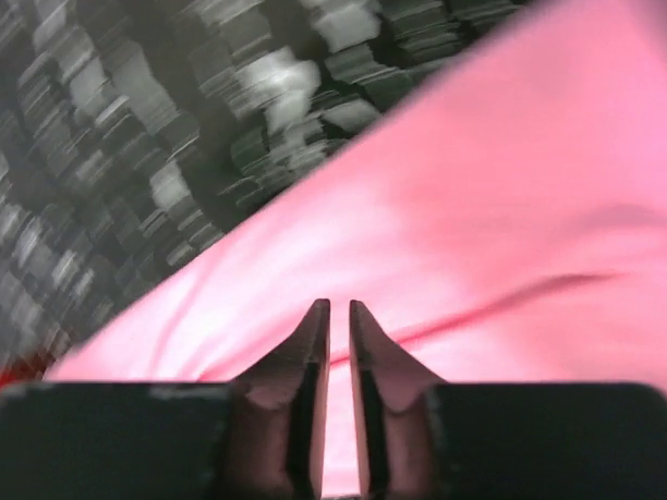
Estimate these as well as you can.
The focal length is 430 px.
Would you say the spot at (656, 329) lies more than 40 centimetres from where the camera is? Write 1 for yes and 0 for no.
Answer: 0
Would you say the spot at (46, 244) lies more than 67 centimetres from where the camera is? Write 1 for yes and 0 for no.
Answer: 0
Would you say the spot at (456, 295) lies more than 13 centimetres from where the camera is? Write 1 for yes and 0 for no.
Answer: 1
